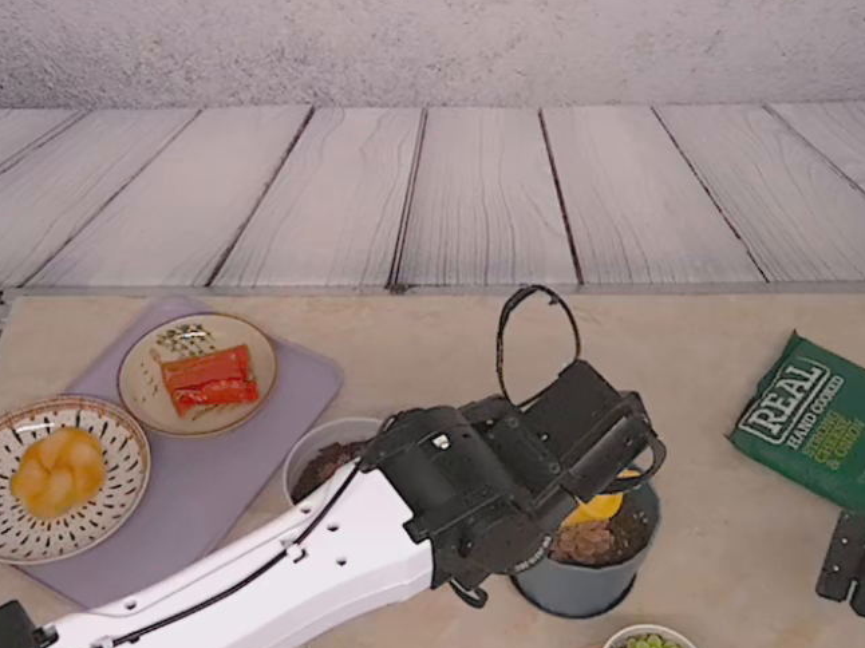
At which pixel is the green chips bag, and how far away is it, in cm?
(852, 437), 105.1 cm
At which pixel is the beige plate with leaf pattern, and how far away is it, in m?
(149, 402), 1.117 m
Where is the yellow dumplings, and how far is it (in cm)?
(56, 471), 102.1 cm
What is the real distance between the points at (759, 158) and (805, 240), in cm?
14.9
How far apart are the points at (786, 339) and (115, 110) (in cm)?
79.2
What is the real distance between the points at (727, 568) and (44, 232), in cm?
85.9
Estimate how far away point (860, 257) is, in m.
1.241
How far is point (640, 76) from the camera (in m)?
1.052
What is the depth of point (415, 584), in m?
0.501
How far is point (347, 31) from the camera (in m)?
1.013
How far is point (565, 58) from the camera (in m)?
1.036
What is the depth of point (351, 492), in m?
0.495
